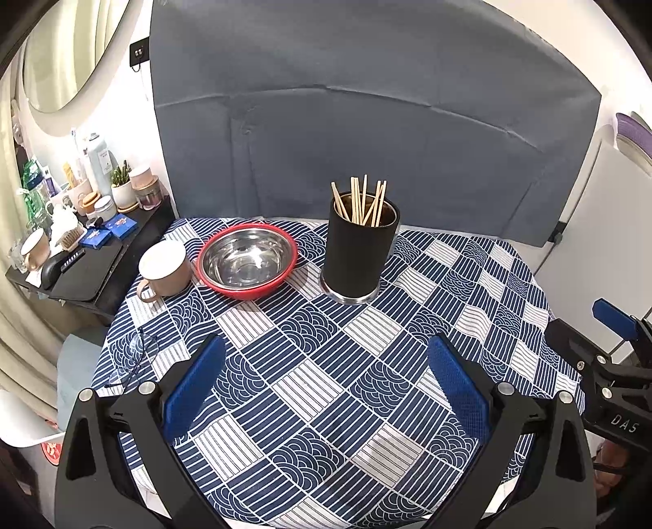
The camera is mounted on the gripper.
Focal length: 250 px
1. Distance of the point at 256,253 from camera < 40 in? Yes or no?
Yes
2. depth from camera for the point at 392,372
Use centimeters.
It's roughly 35.0 cm from the lens.
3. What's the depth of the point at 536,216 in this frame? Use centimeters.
Roughly 55.7 cm from the viewpoint.
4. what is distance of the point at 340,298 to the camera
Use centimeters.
44.1 cm or so.
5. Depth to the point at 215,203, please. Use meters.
About 0.567 m.
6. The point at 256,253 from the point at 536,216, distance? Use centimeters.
They're about 80.7 cm apart.
